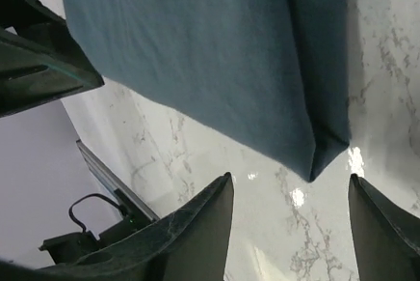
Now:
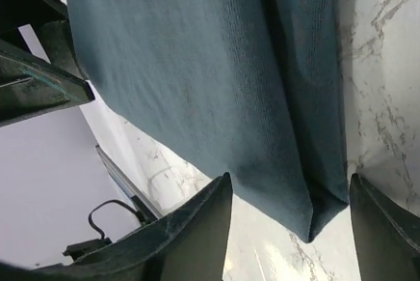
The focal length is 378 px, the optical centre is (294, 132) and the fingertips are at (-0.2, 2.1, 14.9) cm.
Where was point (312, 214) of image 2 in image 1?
[314, 151]
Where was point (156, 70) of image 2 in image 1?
[155, 12]
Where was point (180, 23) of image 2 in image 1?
out of view
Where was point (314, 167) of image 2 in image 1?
[317, 101]
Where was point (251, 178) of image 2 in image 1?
[254, 112]
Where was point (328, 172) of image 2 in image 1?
[331, 107]
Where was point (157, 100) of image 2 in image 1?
[154, 47]
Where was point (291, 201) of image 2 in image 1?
[293, 132]
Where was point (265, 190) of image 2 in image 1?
[266, 124]
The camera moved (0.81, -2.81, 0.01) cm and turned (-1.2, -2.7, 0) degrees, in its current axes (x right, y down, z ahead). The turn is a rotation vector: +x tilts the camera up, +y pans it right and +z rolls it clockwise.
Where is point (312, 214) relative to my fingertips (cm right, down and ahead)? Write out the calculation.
Match in image 1: (314, 151)
Lens distortion: small
Corrected for the turn = (314, 151) rotated by (1.2, 2.7, 0) degrees = (332, 143)
Shift in y = 143 - 214 = -71 px
Pixels from centre = 143 - 132 = 11 px
Depth = (focal length * move down - pixels from centre * move ahead) / shift = (378 * (-2.81) - 11 * 0.01) / (-71) = (-1062.18 - 0.11) / (-71) = -1062.29 / (-71) = 15.0 cm
Right of the camera = (x - centre x) * depth / focal length = (312 - 294) * 15.0 / 378 = 0.7 cm
Down from the camera = (y - centre y) * depth / focal length = (214 - 132) * 15.0 / 378 = 3.3 cm
From the fingertips = (right, down, depth) - fingertips = (0.7, 3.3, 15.0) - (-0.2, 2.1, 14.9) = (0.9, 1.2, 0.1) cm
Between the fingers? yes
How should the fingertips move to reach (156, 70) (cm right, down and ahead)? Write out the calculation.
Match in image 1: (155, 12)
Lens distortion: small
Corrected for the turn = (155, 12) rotated by (1.2, 2.7, 0) degrees = (174, 5)
Shift in y = 5 - 70 = -65 px
Pixels from centre = 5 - 132 = -127 px
Depth = (focal length * move down - pixels from centre * move ahead) / shift = (378 * (-2.81) - (-127) * 0.01) / (-65) = (-1062.18 - (-1.27)) / (-65) = -1060.91 / (-65) = 16.3 cm
Right of the camera = (x - centre x) * depth / focal length = (156 - 294) * 16.3 / 378 = -6.0 cm
Down from the camera = (y - centre y) * depth / focal length = (70 - 132) * 16.3 / 378 = -2.7 cm
From the fingertips = (right, down, depth) - fingertips = (-6.0, -2.7, 16.3) - (-0.2, 2.1, 14.9) = (-5.8, -4.8, 1.4) cm
Between the fingers? no
